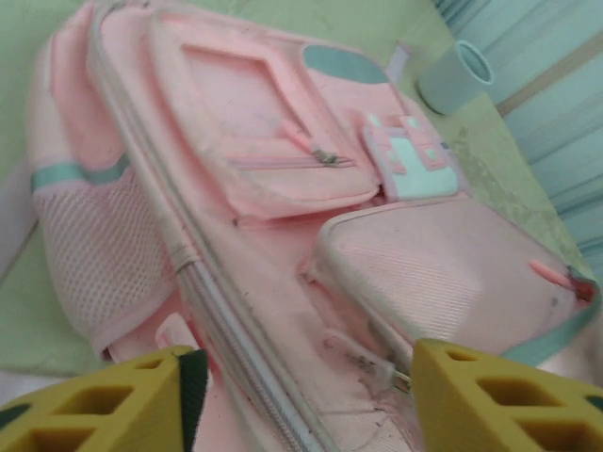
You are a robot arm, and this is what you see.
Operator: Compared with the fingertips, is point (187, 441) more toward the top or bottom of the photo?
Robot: Point (187, 441) is closer to the bottom edge than the fingertips.
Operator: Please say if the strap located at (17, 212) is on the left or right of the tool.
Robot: Left for the strap located at (17, 212).
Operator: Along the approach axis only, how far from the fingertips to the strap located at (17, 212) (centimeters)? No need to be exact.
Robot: It's 12 cm.
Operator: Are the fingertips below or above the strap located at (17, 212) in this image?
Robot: The fingertips appear below the strap located at (17, 212) in the image.
